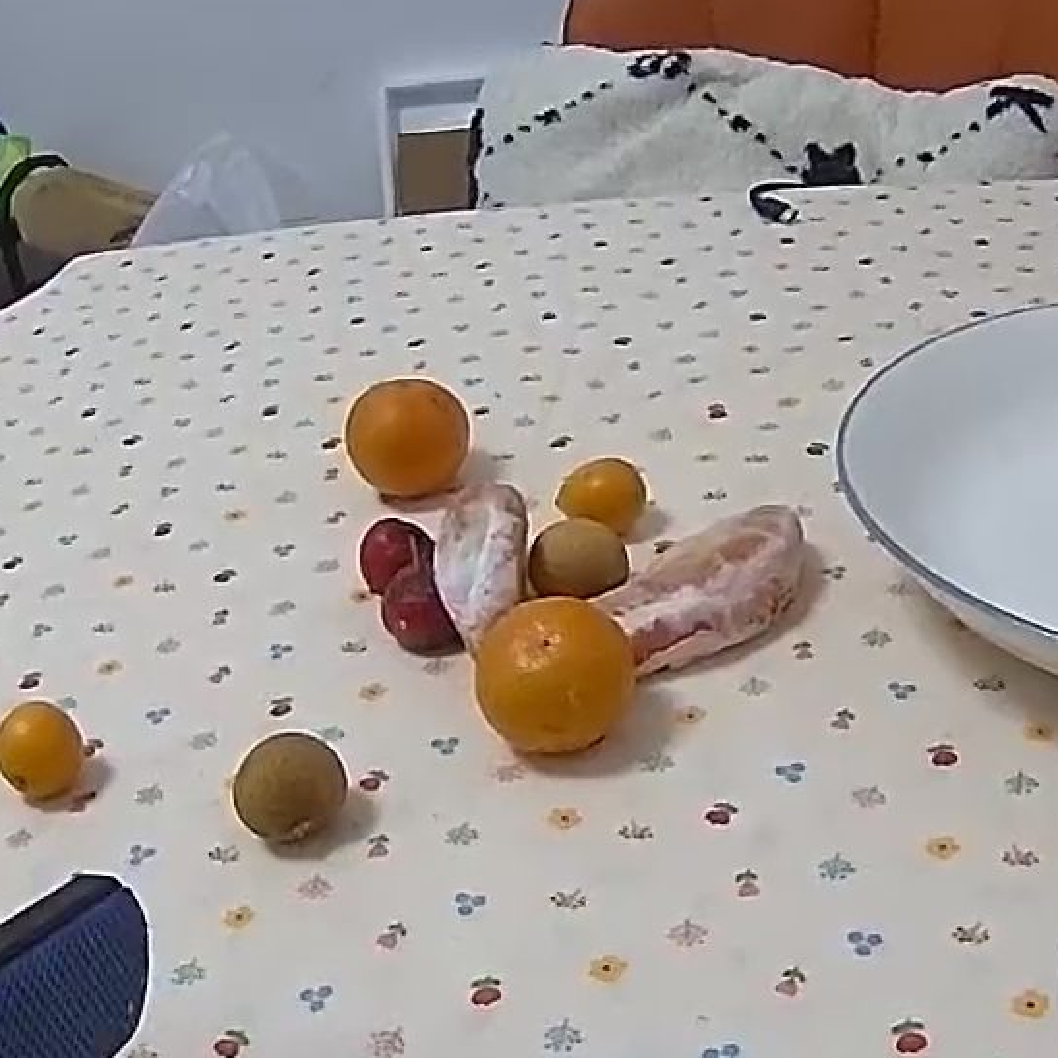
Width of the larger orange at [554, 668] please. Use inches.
Approx. 1.5 inches.
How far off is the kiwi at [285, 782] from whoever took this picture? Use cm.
Approx. 33.4 centimetres.
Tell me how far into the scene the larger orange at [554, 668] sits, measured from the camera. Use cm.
Approx. 34.6 centimetres.
